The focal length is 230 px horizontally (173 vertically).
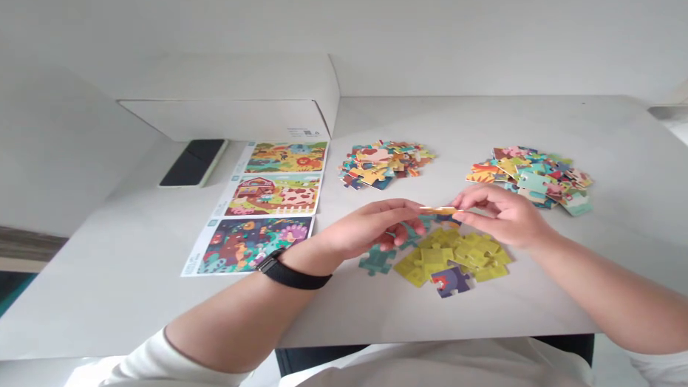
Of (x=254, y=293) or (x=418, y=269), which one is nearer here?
(x=254, y=293)

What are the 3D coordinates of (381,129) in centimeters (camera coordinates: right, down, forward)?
(9.3, -20.4, 55.7)

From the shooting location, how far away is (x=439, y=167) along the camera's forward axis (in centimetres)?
45.2

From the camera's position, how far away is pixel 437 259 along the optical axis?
1.082 feet

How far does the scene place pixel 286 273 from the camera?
11.28 inches

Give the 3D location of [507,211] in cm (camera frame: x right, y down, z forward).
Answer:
(19.8, 2.9, 24.3)

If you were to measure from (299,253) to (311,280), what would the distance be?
0.164ft

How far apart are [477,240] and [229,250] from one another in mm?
401

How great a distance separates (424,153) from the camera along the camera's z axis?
1.571 ft

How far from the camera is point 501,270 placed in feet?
0.993

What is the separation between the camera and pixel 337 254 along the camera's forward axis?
0.950 ft

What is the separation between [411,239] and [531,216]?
19.1 cm

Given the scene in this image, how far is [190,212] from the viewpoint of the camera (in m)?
0.543

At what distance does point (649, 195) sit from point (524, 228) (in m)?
0.376

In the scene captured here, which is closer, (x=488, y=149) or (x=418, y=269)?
(x=418, y=269)

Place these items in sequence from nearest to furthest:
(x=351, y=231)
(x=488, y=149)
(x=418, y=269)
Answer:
(x=351, y=231)
(x=418, y=269)
(x=488, y=149)

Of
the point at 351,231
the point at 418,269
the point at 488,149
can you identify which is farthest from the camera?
the point at 488,149

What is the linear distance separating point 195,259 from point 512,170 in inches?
23.00

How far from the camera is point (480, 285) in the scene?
0.297 m

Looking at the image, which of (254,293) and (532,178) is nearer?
(254,293)

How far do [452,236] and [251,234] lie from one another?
335mm

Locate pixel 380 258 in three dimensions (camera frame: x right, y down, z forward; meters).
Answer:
(0.059, 0.136, 0.362)

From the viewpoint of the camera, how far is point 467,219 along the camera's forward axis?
0.264m
